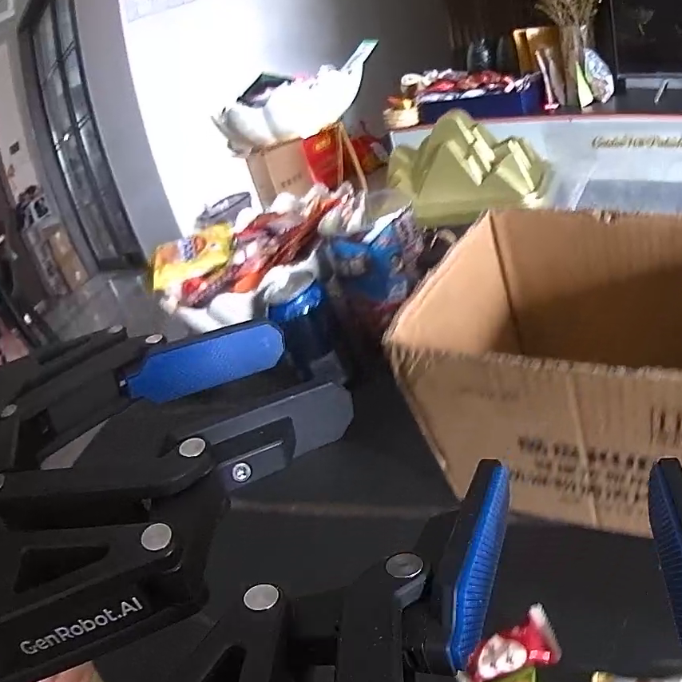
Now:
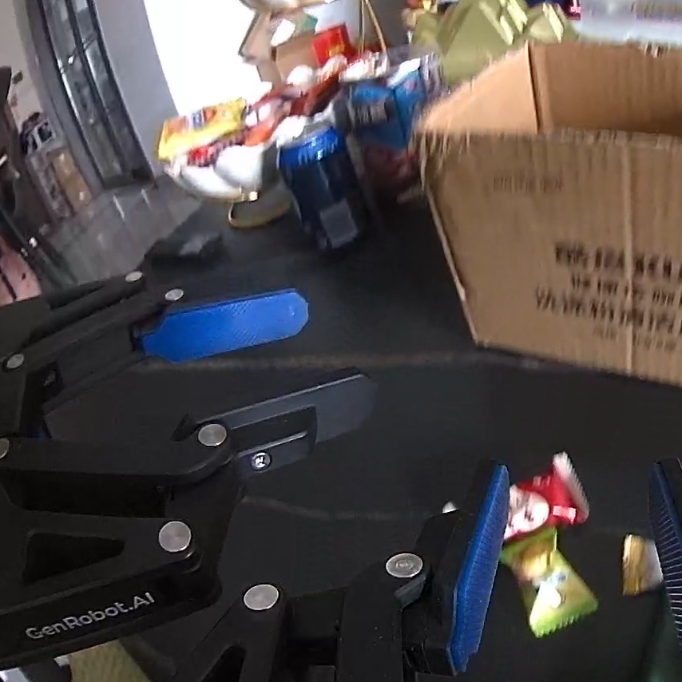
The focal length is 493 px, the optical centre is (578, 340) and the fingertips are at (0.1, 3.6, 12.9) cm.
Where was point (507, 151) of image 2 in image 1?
[467, 369]
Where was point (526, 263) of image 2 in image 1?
[495, 449]
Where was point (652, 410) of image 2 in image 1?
[617, 560]
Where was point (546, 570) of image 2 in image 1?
out of view
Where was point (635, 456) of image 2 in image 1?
[601, 602]
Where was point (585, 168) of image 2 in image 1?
[535, 388]
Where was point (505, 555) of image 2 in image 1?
out of view
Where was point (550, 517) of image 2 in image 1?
[528, 659]
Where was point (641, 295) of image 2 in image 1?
[597, 476]
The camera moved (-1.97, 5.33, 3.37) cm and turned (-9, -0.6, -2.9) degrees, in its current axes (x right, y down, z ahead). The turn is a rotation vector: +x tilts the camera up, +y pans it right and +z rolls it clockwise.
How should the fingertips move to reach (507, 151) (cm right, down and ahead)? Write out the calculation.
Match in image 1: (467, 369)
Lens distortion: too large to triangulate
Depth ~ 19.1 cm
Right of the camera ~ -2.9 cm
Down from the camera ~ -7.8 cm
Offset = (right, down, depth) - fingertips = (-2.9, -7.8, 19.1) - (0.1, 3.6, 12.9) = (-3.0, -11.4, 6.2) cm
Between the fingers? no
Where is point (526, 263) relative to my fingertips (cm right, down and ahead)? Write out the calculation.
Match in image 1: (495, 449)
Lens distortion: small
Without the rotation = (495, 449) rotated by (9, 0.6, 2.9) degrees = (499, 366)
Parallax in y = 366 - 263 = 103 px
Pixels from centre = 366 - 340 = 26 px
Depth = (focal length * move down - pixels from centre * move ahead) / parallax = (493 * 5.33 - 26 * 3.37) / 103 = (2627.69 - 87.62) / 103 = 2540.07 / 103 = 24.7 cm
Right of the camera = (x - centre x) * depth / focal length = (526 - 578) * 24.7 / 493 = -2.6 cm
Down from the camera = (y - centre y) * depth / focal length = (263 - 340) * 24.7 / 493 = -3.9 cm
Offset = (right, down, depth) - fingertips = (-2.6, -3.9, 24.7) - (0.1, 3.6, 12.9) = (-2.7, -7.5, 11.8) cm
Between the fingers? no
